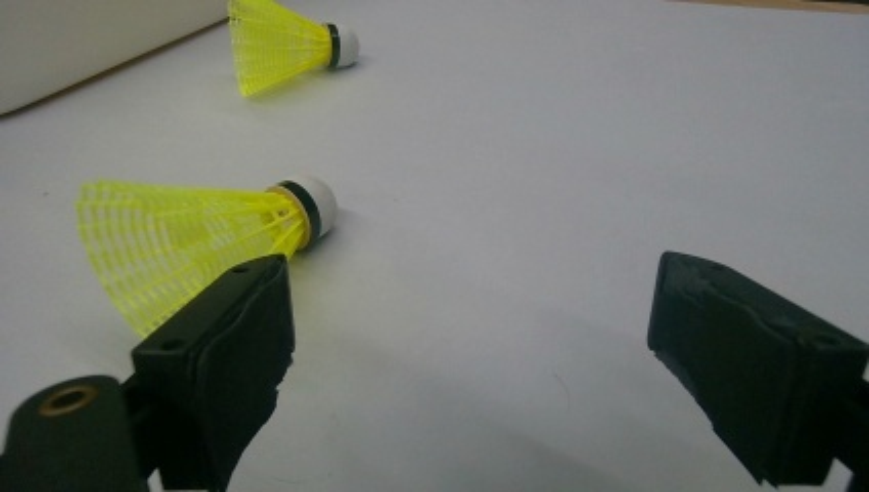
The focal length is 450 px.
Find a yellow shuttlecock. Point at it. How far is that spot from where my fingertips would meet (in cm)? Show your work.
Where the fingertips would meet: at (468, 271), depth ≈ 11.2 cm
Yellow shuttlecock: at (285, 46), depth ≈ 28.0 cm
Ahead = object depth - fingertip depth = 28.0 - 11.2 = 16.8 cm
Right of the fingertips ≈ -10.2 cm
Down from the fingertips ≈ -13.3 cm
Total distance = √(ahead² + right² + down²) = √(16.8² + (-10.2)² + (-13.3)²) = 23.7 cm
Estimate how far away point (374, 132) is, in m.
0.245
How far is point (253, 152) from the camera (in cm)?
23.7
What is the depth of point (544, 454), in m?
0.120
